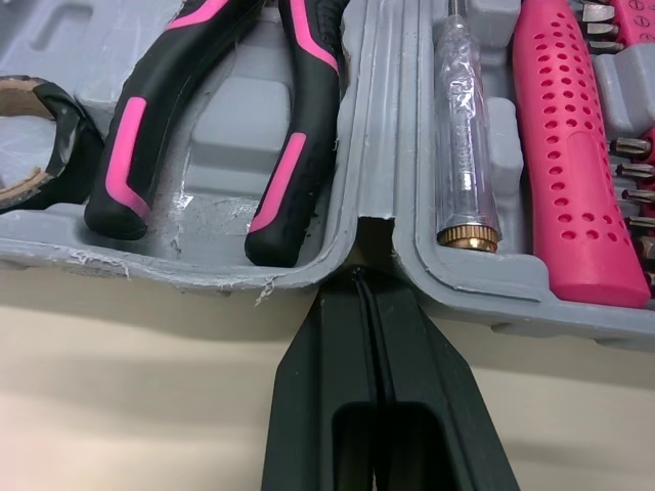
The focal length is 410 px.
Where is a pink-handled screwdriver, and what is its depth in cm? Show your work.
Pixel: (572, 152)
Edge pixels: (527, 167), (607, 148)
Size in pixels = sqrt((607 - 527)^2 + (167 - 148)^2) = 82 px
Real size: about 2.0 cm
Depth = focal length * real size / size in pixels = 410 * 2.0 / 82 = 10.0 cm
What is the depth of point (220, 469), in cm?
8.2
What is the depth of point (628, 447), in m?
0.09
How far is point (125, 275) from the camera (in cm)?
8.2
